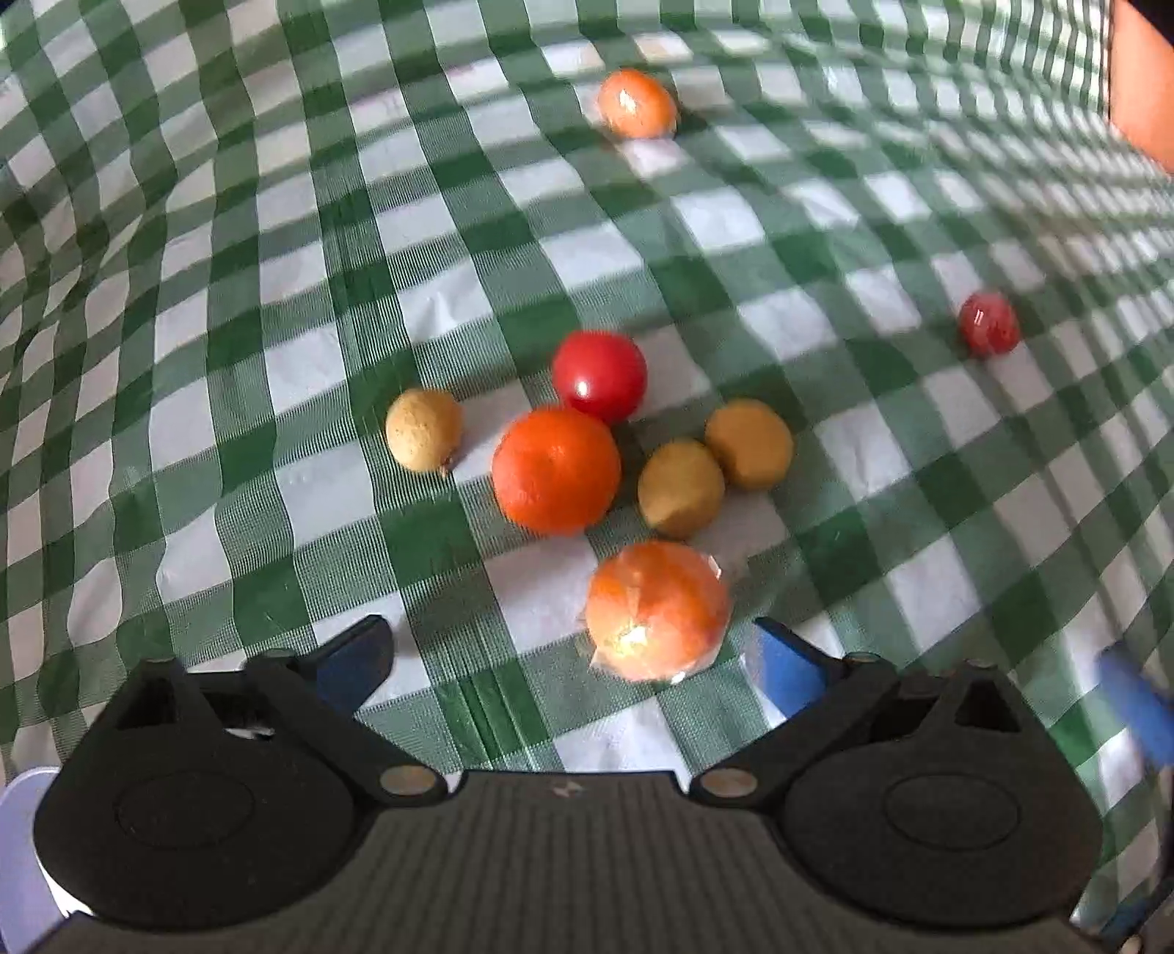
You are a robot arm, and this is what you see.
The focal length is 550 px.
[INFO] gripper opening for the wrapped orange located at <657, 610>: 37 mm.
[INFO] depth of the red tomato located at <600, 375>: 162 mm.
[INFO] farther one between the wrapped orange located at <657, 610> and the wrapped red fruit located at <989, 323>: The wrapped red fruit.
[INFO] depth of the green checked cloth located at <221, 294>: 202 mm.
